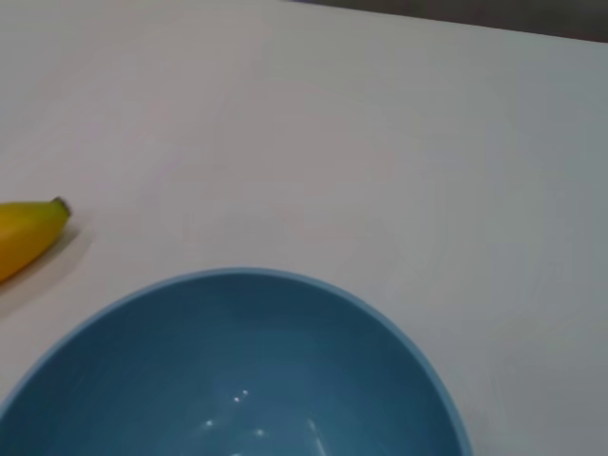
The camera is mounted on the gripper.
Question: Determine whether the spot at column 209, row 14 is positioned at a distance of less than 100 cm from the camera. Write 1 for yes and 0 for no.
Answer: 1

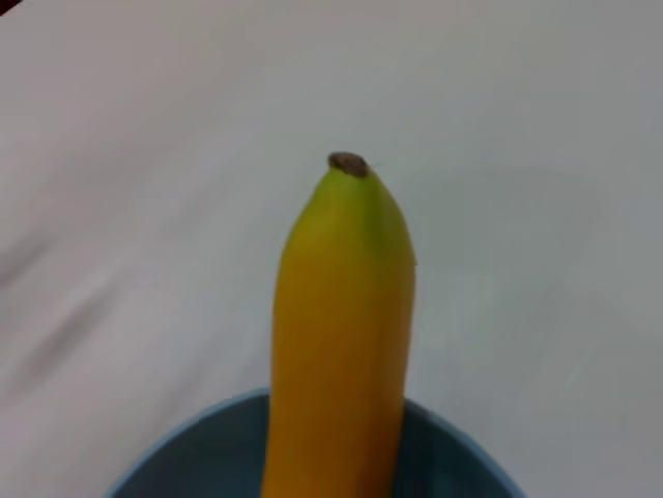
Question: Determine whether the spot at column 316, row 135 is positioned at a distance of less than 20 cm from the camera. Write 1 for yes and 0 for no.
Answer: 0

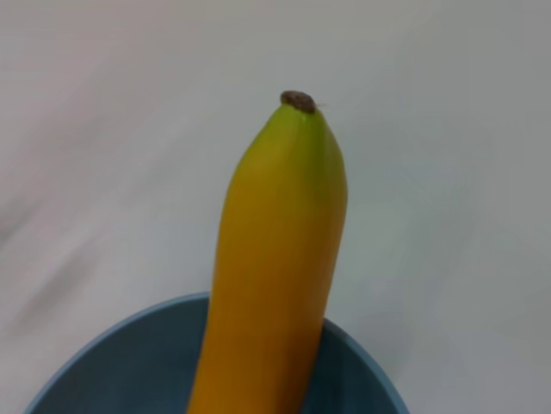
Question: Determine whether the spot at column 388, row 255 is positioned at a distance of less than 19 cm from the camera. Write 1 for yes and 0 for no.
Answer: 0

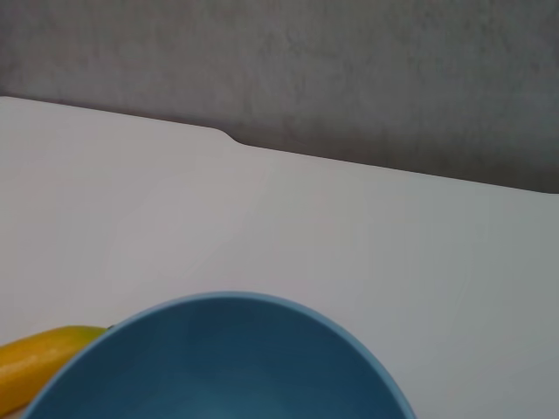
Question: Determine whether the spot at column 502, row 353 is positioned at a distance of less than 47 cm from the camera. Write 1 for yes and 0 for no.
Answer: 1

